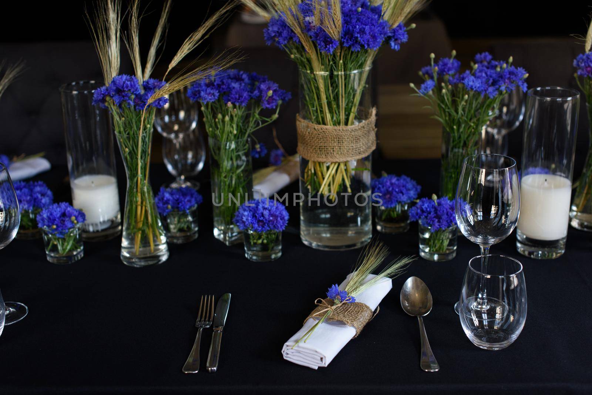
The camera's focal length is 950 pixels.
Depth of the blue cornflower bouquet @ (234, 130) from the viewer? 55.8 in
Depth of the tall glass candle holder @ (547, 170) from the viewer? 55.4 in
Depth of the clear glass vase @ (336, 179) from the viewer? 55.8 in
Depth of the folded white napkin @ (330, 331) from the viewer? 46.4 in
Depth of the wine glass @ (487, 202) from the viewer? 48.0 in
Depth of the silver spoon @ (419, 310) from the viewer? 49.0 in
